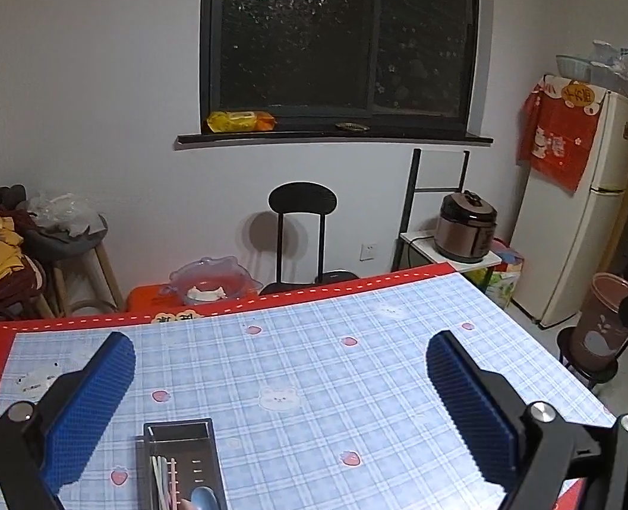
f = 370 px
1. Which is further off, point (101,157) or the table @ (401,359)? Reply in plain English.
Of point (101,157) and the table @ (401,359), the camera is farther from point (101,157).
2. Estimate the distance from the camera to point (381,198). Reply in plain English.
Point (381,198) has a depth from the camera of 66.4 in.
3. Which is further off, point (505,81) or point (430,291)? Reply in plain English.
Between point (505,81) and point (430,291), the more distant from the lens is point (505,81).
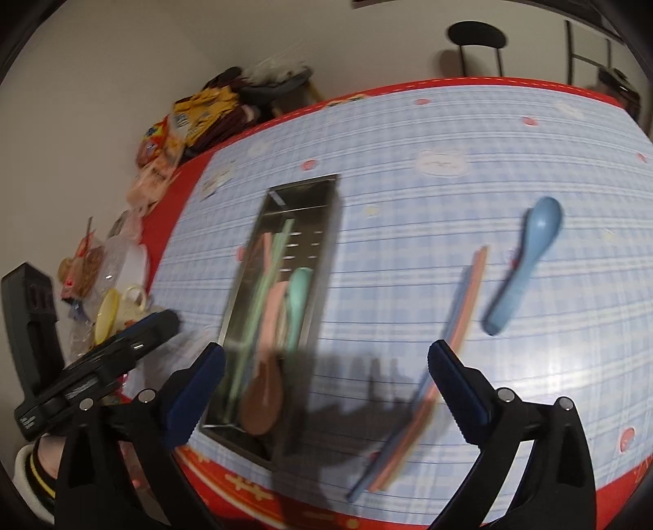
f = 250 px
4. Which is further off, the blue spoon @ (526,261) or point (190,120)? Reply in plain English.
Of the blue spoon @ (526,261) and point (190,120), the camera is farther from point (190,120).
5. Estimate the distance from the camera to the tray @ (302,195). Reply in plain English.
The tray @ (302,195) has a depth from the camera of 11.5 in.
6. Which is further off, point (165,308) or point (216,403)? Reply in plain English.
Between point (165,308) and point (216,403), the more distant from the lens is point (165,308).
